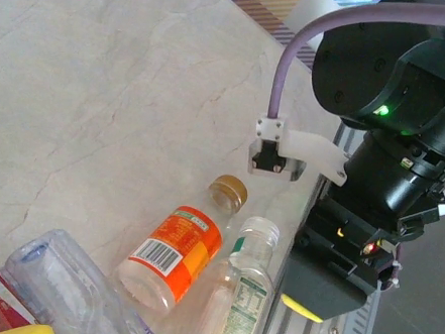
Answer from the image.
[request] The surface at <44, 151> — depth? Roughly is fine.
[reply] Approx. 0.38m
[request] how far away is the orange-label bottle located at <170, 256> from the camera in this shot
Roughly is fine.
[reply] Approx. 0.32m
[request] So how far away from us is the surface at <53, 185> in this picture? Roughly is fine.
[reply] Approx. 0.37m
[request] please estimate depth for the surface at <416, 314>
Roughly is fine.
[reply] Approx. 0.50m
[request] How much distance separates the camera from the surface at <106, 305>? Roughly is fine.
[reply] Approx. 0.31m
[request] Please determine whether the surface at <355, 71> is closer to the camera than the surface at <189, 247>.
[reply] Yes
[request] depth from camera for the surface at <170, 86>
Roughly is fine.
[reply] Approx. 0.49m
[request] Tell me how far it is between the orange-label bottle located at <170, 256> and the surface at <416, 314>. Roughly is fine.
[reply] Approx. 0.37m
